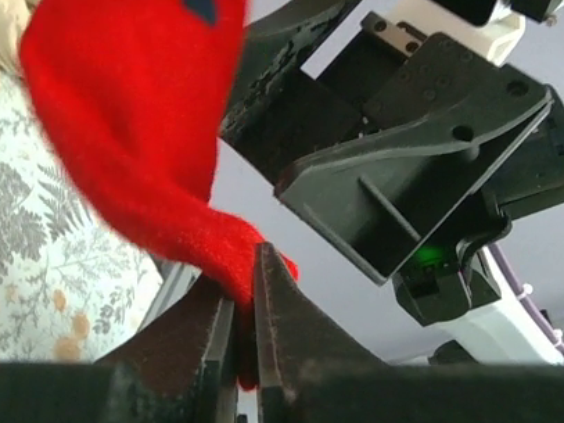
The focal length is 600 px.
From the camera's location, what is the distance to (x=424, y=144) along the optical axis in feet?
0.692

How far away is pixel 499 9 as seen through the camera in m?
0.271

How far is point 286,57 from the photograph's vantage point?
260 mm

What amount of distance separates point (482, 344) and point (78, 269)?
0.429 meters

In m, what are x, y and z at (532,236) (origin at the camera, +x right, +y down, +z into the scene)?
(0.339, 0.033, 0.822)

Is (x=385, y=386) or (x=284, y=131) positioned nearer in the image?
(x=385, y=386)

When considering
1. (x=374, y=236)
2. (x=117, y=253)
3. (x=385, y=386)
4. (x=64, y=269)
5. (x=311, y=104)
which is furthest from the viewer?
(x=117, y=253)

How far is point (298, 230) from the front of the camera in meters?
0.879

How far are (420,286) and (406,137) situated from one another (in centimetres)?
17.7

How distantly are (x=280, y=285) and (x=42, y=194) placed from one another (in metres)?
0.597

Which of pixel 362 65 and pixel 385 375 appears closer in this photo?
pixel 385 375

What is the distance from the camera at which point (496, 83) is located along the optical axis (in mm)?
236

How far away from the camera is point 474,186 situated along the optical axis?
241 millimetres

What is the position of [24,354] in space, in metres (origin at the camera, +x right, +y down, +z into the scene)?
(-0.240, 0.132, 0.552)

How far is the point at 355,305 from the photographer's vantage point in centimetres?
93.4

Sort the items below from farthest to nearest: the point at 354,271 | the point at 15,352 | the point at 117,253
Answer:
1. the point at 354,271
2. the point at 117,253
3. the point at 15,352

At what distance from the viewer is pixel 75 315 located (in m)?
0.637

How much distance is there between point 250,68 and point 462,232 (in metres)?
0.177

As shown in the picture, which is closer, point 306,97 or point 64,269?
point 306,97

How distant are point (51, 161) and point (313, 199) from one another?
1.839 ft

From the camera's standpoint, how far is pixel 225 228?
0.418ft

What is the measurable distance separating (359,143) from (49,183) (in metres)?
0.547

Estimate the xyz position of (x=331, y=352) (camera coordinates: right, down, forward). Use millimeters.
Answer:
(6, 18, 79)
